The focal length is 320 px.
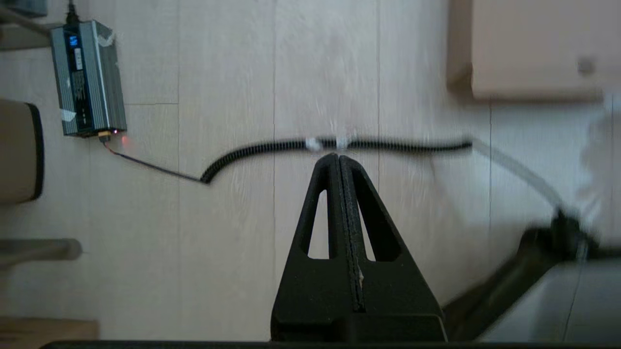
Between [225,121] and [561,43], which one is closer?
[561,43]

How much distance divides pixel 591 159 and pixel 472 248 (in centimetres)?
26.6

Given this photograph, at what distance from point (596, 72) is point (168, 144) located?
2.534 feet

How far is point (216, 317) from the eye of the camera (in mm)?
701

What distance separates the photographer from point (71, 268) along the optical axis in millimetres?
745

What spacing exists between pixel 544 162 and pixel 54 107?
1069 millimetres

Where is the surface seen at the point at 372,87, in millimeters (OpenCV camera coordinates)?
(123, -180, 625)

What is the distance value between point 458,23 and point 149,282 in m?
0.827

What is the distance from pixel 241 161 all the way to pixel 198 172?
0.339ft

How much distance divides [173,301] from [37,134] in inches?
20.62

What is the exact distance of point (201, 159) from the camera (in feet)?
2.259

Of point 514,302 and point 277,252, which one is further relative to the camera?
point 277,252

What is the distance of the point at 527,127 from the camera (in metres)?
0.584

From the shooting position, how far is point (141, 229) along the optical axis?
71.5 cm

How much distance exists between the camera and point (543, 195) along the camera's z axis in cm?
58.5

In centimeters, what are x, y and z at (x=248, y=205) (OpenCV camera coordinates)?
(-13.4, 5.7, 67.6)

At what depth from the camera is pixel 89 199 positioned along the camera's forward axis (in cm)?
72.8

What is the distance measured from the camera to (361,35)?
24.55 inches

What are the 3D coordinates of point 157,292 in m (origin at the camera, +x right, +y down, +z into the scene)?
(-0.350, 0.261, 0.719)

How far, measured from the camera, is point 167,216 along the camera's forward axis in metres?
0.705

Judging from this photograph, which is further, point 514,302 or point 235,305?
point 235,305
